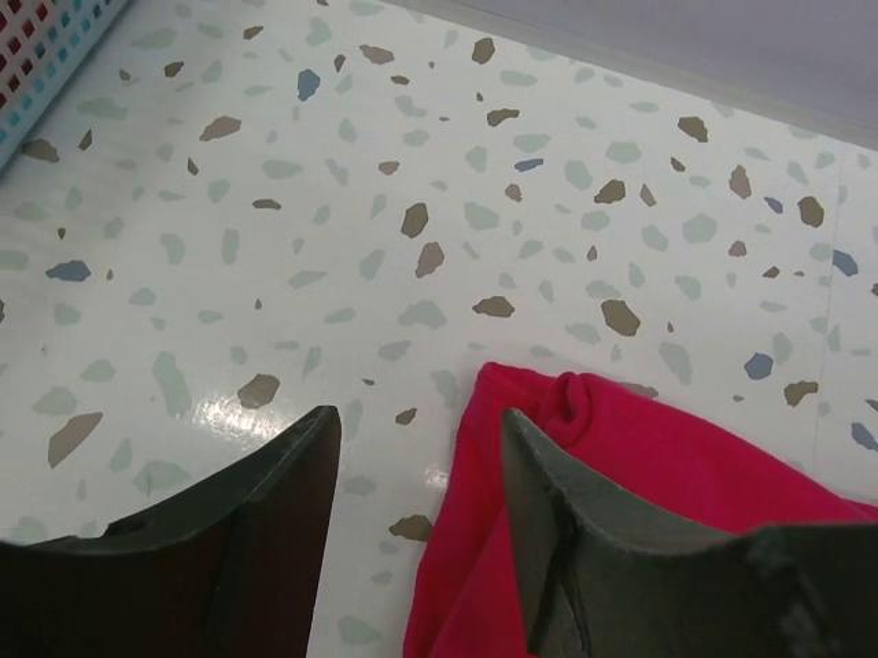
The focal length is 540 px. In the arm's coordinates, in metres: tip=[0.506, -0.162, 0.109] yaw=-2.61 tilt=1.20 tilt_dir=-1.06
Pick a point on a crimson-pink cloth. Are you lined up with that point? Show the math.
Crimson-pink cloth: pixel (672, 458)
Spot straight below the gripper: (415, 462)
Offset right in the image ≈ 0.105 m
Offset up in the image ≈ -0.001 m
Image right, in the arm's axes = (cos(yaw), sin(yaw)) = (cos(-2.61), sin(-2.61)) = (-0.862, -0.507)
Image up, in the arm's axes = (-sin(yaw), cos(yaw)) = (0.507, -0.862)
Move = offset right × image right + offset up × image up = 0.105 × (-0.862, -0.507) + (-0.001) × (0.507, -0.862) = (-0.091, -0.052) m
New position = tip + move = (0.506, -0.162) + (-0.091, -0.052) = (0.415, -0.214) m
Length of the move = √((-0.091)² + (-0.052)²) = 0.105 m
Lined up (within 0.02 m)? 0.105 ≥ 0.02, so no
